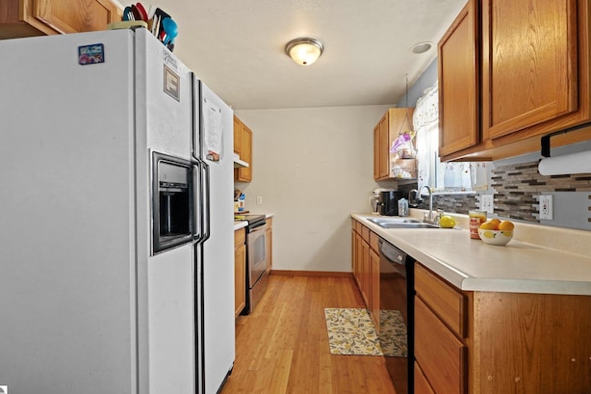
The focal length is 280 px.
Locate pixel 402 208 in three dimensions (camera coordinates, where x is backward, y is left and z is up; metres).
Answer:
(-3.18, -1.24, -0.13)

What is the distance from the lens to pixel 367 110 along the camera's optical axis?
393cm

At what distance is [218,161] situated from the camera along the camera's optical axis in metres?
1.58

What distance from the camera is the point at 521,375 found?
76 centimetres

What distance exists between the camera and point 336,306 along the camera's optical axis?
9.30 ft

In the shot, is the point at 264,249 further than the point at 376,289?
Yes

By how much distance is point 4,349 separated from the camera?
1016mm

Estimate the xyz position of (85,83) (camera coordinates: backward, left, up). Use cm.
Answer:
(-97, 74, 40)

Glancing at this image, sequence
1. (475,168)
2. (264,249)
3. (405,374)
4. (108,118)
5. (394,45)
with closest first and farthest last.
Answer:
1. (108,118)
2. (405,374)
3. (475,168)
4. (394,45)
5. (264,249)

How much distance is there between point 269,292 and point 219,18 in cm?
277

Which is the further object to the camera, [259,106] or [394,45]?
[259,106]

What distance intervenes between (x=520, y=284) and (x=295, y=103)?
11.5 ft

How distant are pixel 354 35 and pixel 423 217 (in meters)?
1.74

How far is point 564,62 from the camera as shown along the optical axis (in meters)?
0.83

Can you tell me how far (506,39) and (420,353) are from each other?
1.33m

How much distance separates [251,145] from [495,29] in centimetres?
327

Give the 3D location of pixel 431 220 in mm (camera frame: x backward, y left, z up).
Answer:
(-2382, -1179, -200)

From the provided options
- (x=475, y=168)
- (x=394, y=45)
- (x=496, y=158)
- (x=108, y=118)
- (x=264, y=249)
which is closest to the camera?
(x=108, y=118)

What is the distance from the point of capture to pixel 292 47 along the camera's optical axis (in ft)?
7.70

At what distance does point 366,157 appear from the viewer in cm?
393

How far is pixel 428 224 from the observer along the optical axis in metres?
2.30

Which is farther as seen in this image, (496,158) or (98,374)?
(496,158)

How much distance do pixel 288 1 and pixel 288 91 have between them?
158 centimetres
